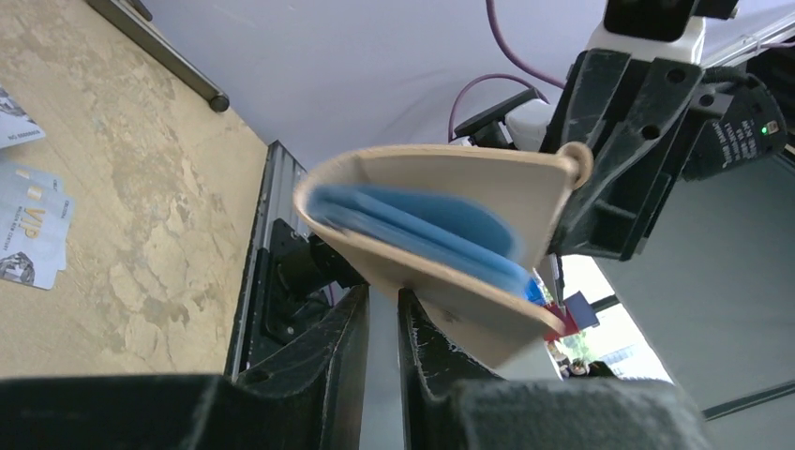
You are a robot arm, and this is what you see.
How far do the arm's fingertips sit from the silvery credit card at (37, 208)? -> 0.313 m.
